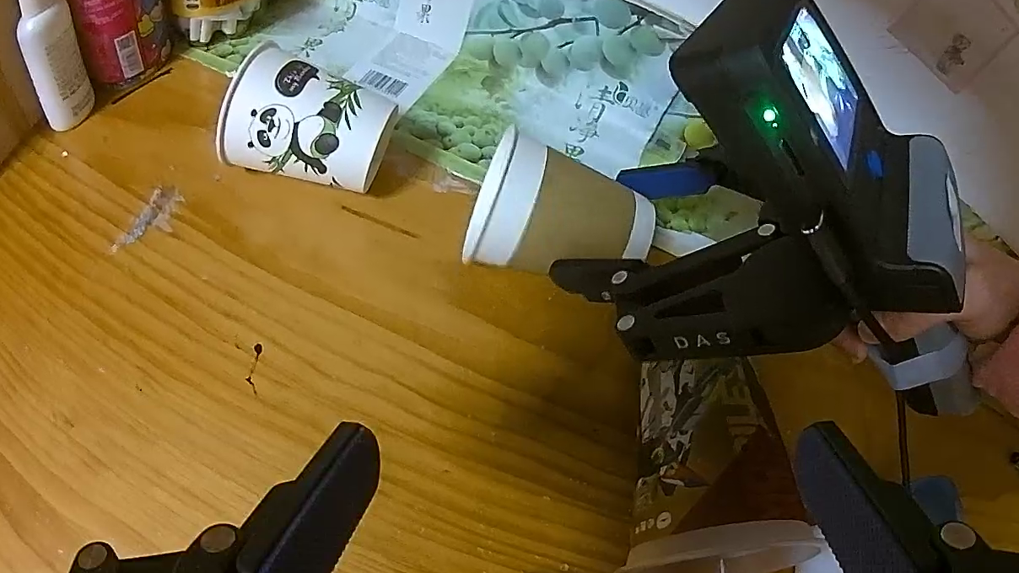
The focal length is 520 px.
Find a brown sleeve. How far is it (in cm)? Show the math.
Pixel: (560, 216)
Edge pixels: (478, 191), (641, 259)
Span in the image = √((641 − 478)² + (259 − 191)²) = 177 px
Real span ≈ 8.5 cm
Distance from the camera = focal length × real span ÷ span in the image = 520 × 8.5 ÷ 177 = 25.0 cm
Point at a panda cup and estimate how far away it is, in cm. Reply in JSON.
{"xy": [303, 123], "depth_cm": 21.6}
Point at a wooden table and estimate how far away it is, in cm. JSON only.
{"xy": [159, 350], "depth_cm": 18.6}
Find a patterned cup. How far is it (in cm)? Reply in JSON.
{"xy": [708, 477], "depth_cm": 18.0}
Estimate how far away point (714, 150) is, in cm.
25.8
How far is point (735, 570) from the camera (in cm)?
21.7
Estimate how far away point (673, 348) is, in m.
0.187
